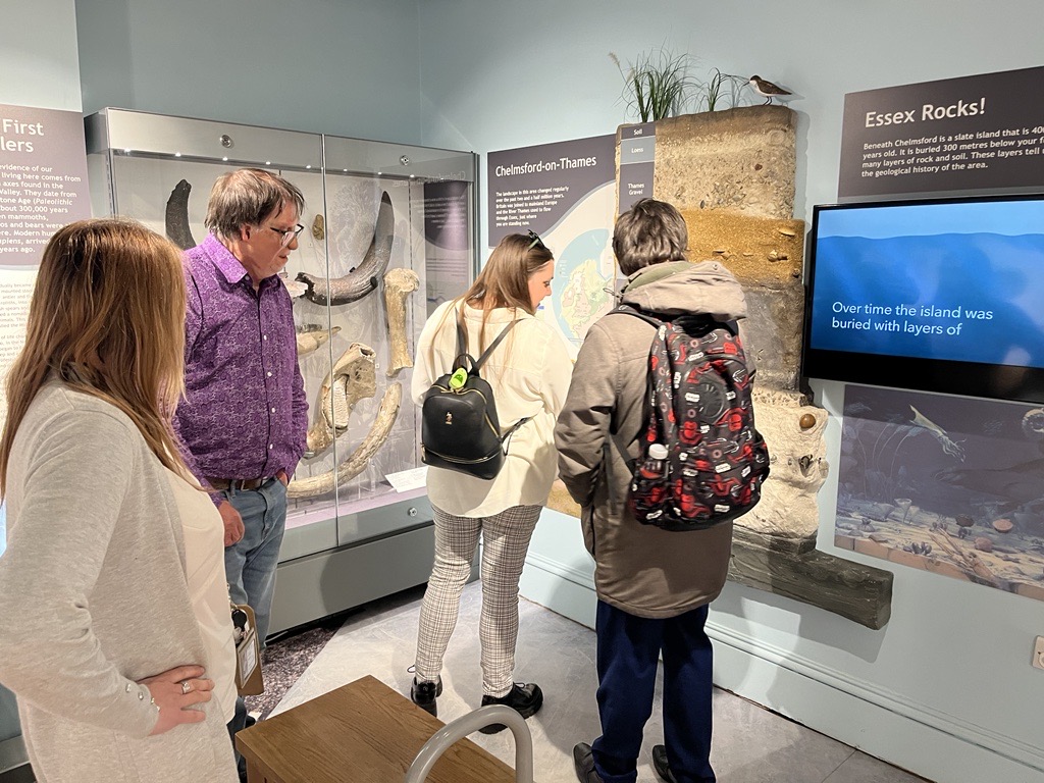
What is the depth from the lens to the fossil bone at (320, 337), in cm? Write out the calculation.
Edges: (297, 346), (341, 328)
Real size across the line of sight ≈ 19.2 cm
Apparent size = √((341 − 297)² + (346 − 328)²) = 48 px
Focal length ≈ 780 px
Depth = focal length × real size / apparent size = 780 × 19.2 / 48 = 312.0 cm
